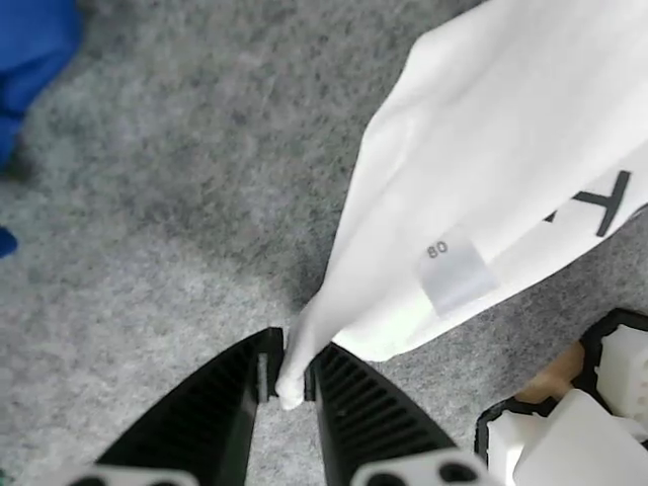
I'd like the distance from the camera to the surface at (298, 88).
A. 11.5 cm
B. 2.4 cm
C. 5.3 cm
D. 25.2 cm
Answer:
A. 11.5 cm
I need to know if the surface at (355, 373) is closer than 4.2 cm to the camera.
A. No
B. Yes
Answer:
A. No
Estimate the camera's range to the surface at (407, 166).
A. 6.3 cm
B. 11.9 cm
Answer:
B. 11.9 cm
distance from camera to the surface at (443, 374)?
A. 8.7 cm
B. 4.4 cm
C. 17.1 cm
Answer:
C. 17.1 cm
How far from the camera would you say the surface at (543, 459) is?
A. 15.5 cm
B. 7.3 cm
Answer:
A. 15.5 cm
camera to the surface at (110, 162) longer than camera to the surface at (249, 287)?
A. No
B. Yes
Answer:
A. No
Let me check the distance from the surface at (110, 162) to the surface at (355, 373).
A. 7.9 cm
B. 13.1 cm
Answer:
A. 7.9 cm
